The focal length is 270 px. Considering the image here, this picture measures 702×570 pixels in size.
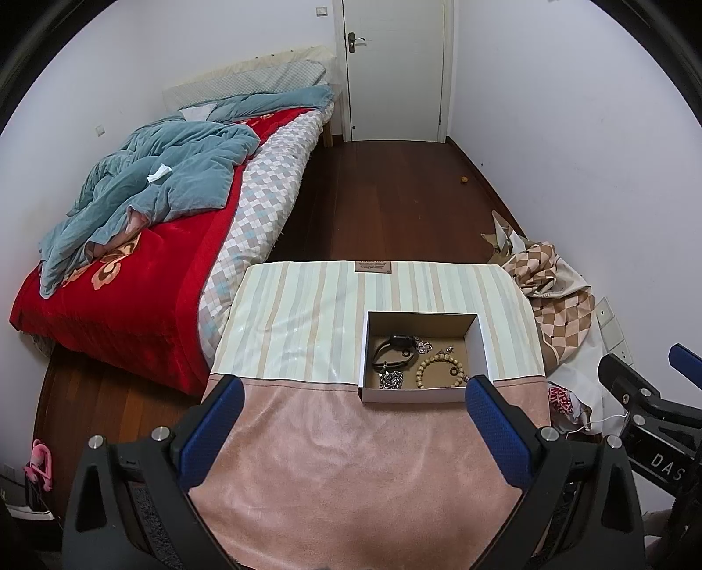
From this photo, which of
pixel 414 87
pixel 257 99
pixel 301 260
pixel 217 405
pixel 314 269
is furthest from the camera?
pixel 414 87

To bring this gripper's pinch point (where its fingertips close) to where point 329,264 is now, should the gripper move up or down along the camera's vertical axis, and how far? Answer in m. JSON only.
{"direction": "up", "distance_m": 0.104}

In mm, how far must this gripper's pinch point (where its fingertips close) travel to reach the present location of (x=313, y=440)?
280

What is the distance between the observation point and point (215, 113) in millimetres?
1487

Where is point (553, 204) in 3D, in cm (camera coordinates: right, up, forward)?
(86.3, 40.5, 87.5)

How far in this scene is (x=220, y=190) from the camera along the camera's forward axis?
2.115 ft

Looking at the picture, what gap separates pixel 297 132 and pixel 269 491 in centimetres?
133.4

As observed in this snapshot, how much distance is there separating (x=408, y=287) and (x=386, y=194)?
1.178m

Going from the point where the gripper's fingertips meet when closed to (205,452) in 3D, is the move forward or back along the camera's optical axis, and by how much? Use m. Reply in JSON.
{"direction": "back", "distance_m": 0.062}

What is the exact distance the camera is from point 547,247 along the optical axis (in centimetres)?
74.1

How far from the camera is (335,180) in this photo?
65.11 inches

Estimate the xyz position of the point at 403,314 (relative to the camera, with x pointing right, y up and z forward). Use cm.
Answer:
(7.4, -2.5, 39.5)

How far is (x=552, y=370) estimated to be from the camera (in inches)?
26.53

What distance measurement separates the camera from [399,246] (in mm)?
1234

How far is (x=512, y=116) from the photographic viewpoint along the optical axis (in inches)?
39.18

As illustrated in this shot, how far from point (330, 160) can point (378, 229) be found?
0.960 metres

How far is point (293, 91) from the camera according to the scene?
1.437m

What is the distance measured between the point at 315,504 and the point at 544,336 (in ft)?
2.525

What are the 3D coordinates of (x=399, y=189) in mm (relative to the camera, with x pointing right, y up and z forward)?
(284, 671, 1553)

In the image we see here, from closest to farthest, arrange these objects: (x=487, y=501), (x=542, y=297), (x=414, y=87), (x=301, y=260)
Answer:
(x=487, y=501)
(x=542, y=297)
(x=301, y=260)
(x=414, y=87)

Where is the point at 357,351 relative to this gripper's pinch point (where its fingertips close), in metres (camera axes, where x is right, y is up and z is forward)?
(0.006, -0.052, 0.300)

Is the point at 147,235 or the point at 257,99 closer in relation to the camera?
the point at 147,235

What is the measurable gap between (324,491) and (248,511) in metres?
0.120

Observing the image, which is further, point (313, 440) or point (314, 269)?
point (314, 269)

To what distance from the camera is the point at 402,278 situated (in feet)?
1.711

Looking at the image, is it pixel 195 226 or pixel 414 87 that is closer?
pixel 195 226

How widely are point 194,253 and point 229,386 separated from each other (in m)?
0.538
